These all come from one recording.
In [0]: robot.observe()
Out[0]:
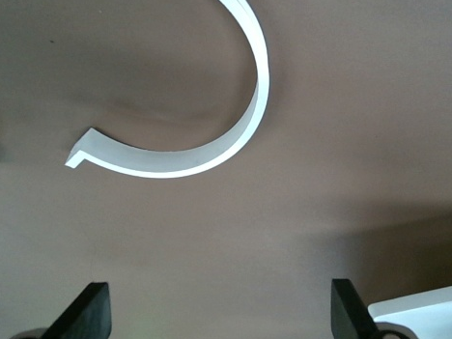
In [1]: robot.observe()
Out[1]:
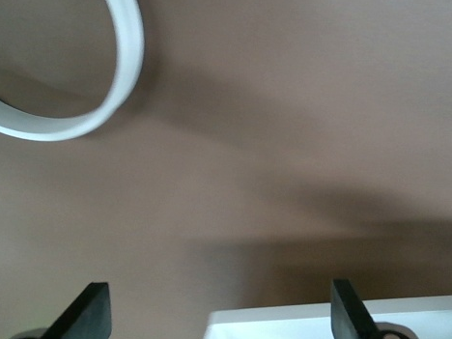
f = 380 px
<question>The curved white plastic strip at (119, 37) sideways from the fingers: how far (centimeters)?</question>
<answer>Left: 7.0 cm</answer>
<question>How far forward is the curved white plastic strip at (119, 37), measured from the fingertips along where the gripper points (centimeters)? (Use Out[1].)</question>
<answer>8.1 cm</answer>
